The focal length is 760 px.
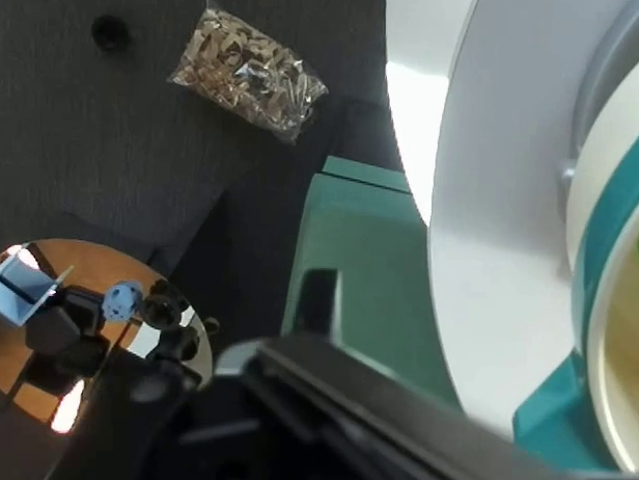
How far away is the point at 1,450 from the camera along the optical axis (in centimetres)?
224.8

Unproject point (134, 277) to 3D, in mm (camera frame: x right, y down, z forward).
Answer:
(-334, 67, 1422)

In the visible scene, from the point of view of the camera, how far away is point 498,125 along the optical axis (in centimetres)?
21.1

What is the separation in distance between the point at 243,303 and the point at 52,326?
1.663 ft

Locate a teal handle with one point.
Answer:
(565, 412)

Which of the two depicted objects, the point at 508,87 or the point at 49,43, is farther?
the point at 49,43

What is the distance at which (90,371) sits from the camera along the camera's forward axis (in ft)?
4.797

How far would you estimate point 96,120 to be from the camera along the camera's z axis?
1650 mm

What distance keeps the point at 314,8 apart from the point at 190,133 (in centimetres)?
38.8

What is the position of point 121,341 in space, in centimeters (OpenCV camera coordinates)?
(-36.1, 18.5, 145.1)

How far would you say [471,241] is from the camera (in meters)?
0.232

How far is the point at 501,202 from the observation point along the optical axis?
223mm

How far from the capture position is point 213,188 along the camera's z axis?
167.7 centimetres

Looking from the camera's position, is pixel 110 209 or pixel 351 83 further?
pixel 110 209

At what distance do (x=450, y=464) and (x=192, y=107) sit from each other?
1561mm

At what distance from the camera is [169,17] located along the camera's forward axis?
4.923ft

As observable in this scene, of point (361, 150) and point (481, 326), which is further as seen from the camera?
point (361, 150)

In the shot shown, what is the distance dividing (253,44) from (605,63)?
132.4 cm
